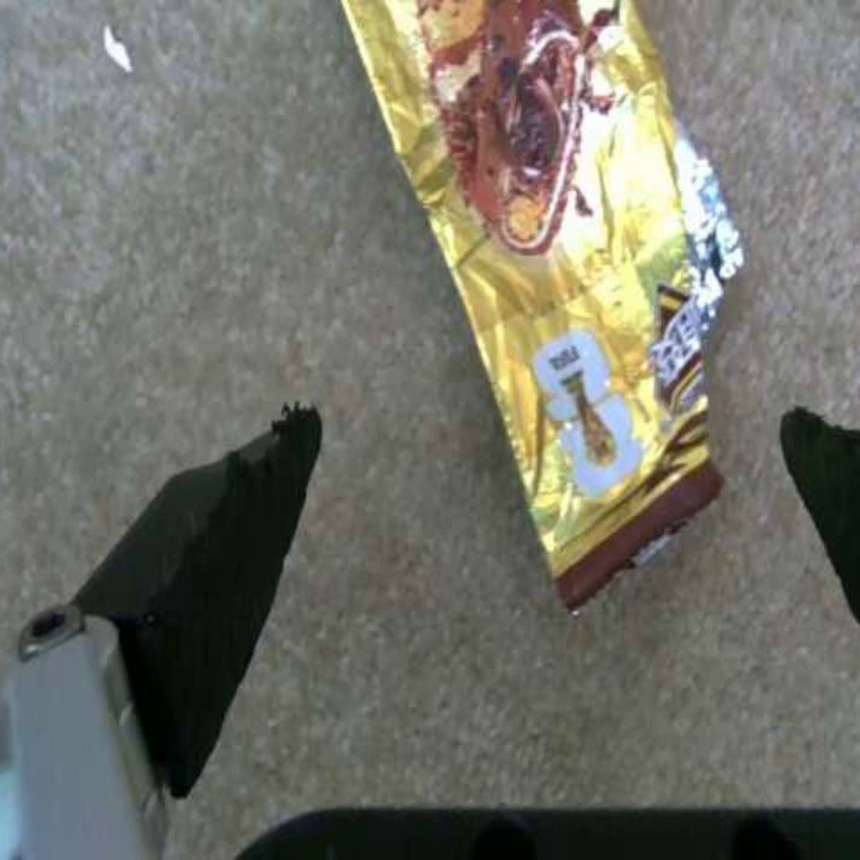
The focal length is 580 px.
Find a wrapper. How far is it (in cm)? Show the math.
Location: (590, 240)
Edge pixels: (463, 302), (724, 206)
Size in the image = sqrt((724 - 463)^2 + (302 - 206)^2) = 278 px
True size: about 6.9 cm
Distance = focal length * true size / size in the image = 580 * 6.9 / 278 = 14.4 cm
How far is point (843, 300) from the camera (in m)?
0.167
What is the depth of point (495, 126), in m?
0.148
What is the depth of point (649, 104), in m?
0.149
